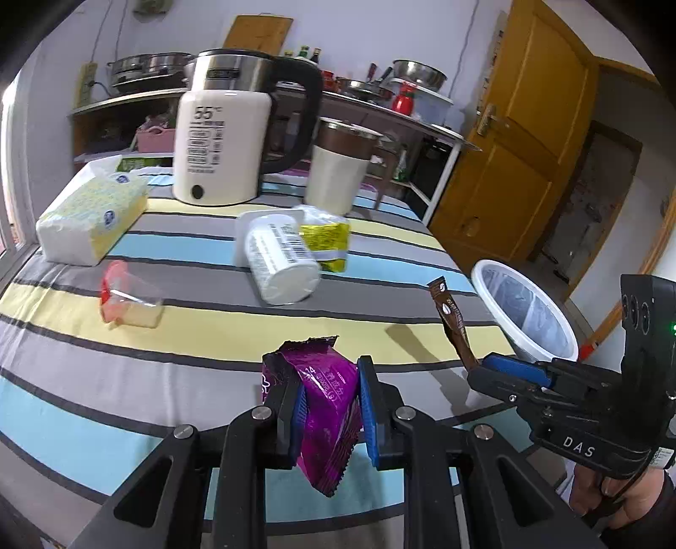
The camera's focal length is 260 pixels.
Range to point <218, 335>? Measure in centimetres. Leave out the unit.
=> 17.1
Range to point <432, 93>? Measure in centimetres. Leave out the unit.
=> 85.4
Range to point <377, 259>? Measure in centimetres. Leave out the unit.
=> 30.8
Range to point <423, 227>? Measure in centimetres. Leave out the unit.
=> 44.5
